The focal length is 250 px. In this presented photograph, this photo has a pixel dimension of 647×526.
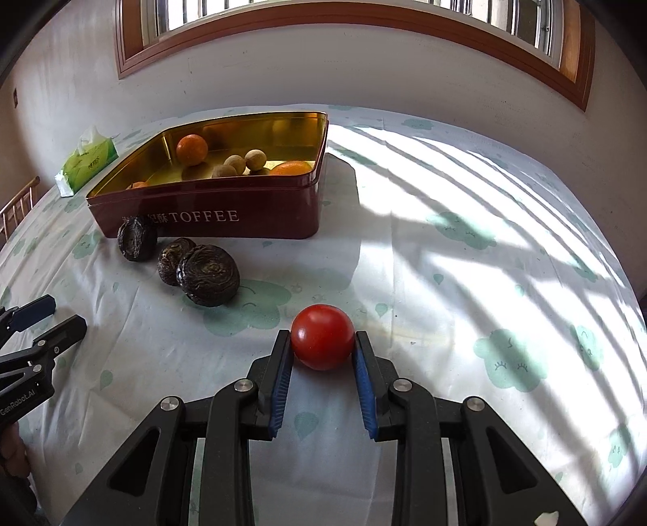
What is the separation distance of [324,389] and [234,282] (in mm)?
78

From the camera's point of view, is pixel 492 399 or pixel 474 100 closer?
pixel 492 399

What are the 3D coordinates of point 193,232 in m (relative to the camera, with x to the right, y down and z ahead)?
(-0.103, -0.034, 0.179)

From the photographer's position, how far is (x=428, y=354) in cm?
12.4

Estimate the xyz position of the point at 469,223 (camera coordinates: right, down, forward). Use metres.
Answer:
(0.137, -0.048, 0.199)

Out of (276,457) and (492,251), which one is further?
(492,251)

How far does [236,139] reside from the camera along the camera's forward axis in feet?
0.93

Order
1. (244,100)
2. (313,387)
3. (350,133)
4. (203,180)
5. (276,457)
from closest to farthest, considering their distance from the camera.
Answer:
1. (276,457)
2. (313,387)
3. (203,180)
4. (350,133)
5. (244,100)

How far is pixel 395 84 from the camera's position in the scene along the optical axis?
0.46m

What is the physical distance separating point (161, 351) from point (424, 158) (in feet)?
1.14

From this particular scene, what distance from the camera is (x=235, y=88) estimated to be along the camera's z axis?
1.736 feet

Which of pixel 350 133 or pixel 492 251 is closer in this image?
pixel 492 251

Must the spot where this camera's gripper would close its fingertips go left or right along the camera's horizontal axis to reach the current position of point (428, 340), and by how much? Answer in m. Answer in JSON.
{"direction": "right", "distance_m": 0.059}

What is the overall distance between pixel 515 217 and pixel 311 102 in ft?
1.85

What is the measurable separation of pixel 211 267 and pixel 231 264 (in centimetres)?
1.3

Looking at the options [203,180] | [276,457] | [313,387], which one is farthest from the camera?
[203,180]

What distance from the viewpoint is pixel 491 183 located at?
26.2 cm

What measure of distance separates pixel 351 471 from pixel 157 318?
0.14m

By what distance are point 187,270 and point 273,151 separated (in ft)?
0.71

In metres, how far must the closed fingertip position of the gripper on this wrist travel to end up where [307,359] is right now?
0.03

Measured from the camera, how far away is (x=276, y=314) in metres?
0.14

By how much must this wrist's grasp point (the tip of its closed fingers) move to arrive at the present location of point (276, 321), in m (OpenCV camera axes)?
(-0.027, -0.011, 0.008)

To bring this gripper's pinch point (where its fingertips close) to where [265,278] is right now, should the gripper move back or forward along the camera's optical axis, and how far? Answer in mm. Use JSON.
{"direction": "forward", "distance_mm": 27}

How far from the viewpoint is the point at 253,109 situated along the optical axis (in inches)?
17.28

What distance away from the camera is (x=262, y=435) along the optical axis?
0.201 ft

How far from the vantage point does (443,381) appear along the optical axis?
0.11 m

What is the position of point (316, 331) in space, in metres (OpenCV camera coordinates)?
(-0.002, 0.024, 0.103)
